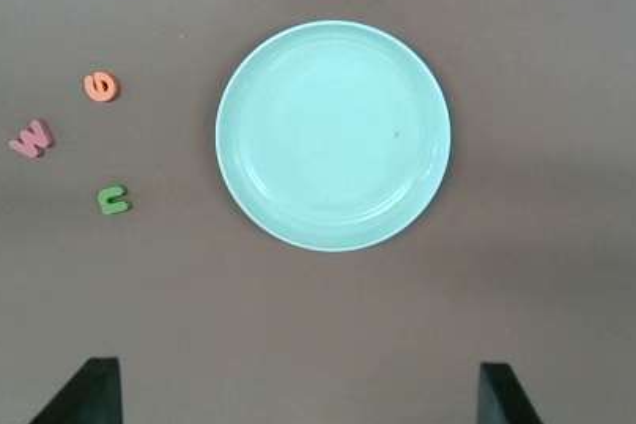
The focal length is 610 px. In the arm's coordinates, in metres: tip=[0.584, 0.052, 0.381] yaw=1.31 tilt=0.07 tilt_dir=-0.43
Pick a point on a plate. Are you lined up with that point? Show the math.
Plate: at (332, 120)
Where the gripper would land: (334, 139)
Offset right in the image ≈ -0.001 m
Offset up in the image ≈ 0.017 m
Image right, in the arm's axes = (cos(yaw), sin(yaw)) = (cos(1.31), sin(1.31)) = (0.258, 0.966)
Image up, in the arm's axes = (-sin(yaw), cos(yaw)) = (-0.966, 0.258)
Move = offset right × image right + offset up × image up = -0.001 × (0.258, 0.966) + 0.017 × (-0.966, 0.258) = (-0.017, 0.003) m
Goal = tip + move = (0.584, 0.052) + (-0.017, 0.003) = (0.567, 0.055) m
Length of the move = √((-0.017)² + 0.003²) = 0.017 m
Lined up (within 0.02 m)? 0.017 < 0.02, so yes
